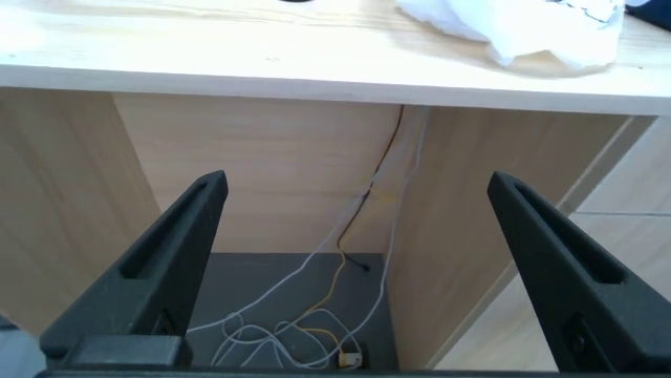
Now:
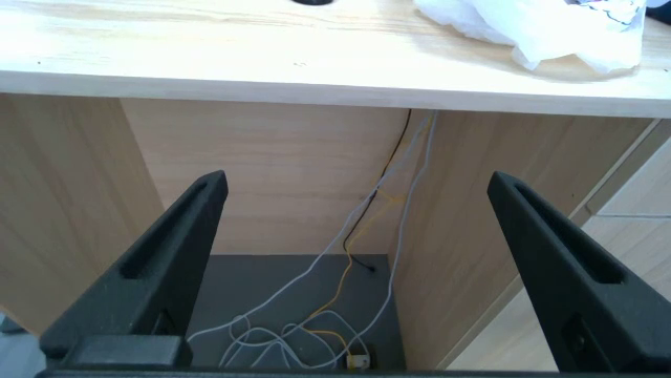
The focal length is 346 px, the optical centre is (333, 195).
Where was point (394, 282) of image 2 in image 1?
[388, 281]
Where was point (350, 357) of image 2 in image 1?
[342, 355]
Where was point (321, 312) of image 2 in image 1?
[314, 310]
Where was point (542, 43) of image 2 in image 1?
[515, 39]
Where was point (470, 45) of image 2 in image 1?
[447, 42]
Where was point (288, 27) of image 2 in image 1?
[268, 23]
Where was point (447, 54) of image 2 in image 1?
[424, 50]
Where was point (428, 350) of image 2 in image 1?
[418, 348]
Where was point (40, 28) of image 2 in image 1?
[20, 22]
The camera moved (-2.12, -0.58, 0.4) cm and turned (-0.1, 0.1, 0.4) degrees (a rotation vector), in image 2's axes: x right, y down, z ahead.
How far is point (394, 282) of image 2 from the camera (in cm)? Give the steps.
In image 1: (388, 281)
Lens distortion: small
With the camera's turn undone = (388, 281) rotated by (0.1, -0.1, -0.4) degrees = (388, 280)
Parallax in x = 388 − 394 = -6 px, too small to triangulate
Depth by eye ≈ 110.0 cm
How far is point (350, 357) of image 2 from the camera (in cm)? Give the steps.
In image 1: (342, 355)
Lens distortion: small
With the camera's turn undone = (342, 355) rotated by (0.1, -0.1, -0.4) degrees = (343, 354)
Parallax in x = 343 − 350 = -7 px, too small to triangulate
Depth by eye ≈ 97.6 cm
